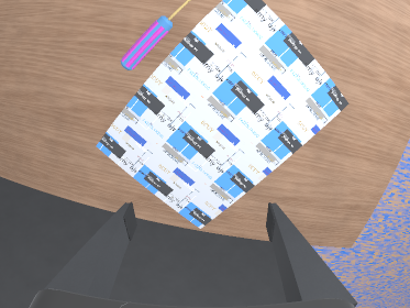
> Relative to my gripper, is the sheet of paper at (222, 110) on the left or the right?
right
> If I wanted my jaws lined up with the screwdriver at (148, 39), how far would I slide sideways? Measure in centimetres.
6.7 centimetres to the left
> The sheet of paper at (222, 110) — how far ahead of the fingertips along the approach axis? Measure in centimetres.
about 19.5 centimetres
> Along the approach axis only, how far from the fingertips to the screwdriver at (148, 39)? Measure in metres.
about 0.173 metres
